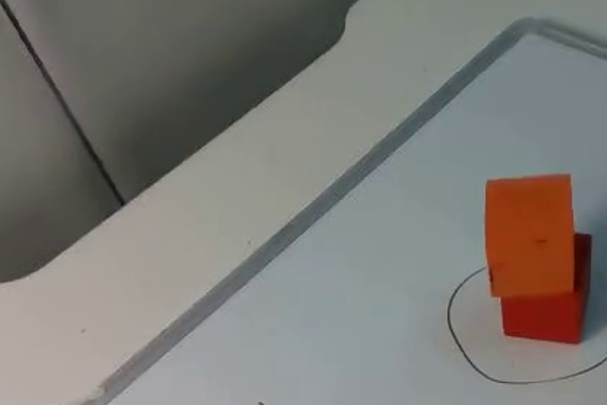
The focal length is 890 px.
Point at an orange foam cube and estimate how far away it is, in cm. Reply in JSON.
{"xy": [528, 211], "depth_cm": 50.4}
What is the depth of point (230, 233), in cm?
69.0
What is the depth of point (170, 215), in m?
0.712
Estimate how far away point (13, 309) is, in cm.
67.9
